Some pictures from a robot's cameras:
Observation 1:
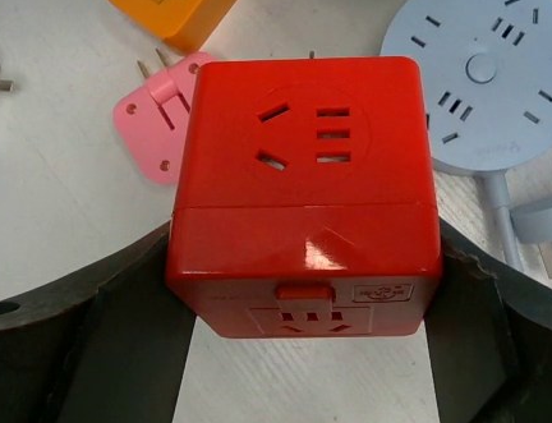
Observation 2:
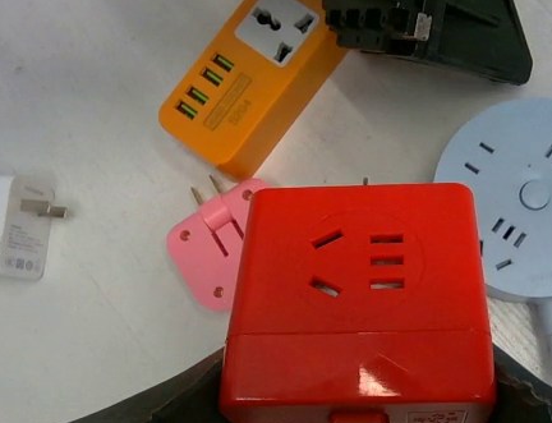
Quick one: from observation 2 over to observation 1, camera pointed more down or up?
Down
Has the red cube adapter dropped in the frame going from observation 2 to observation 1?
No
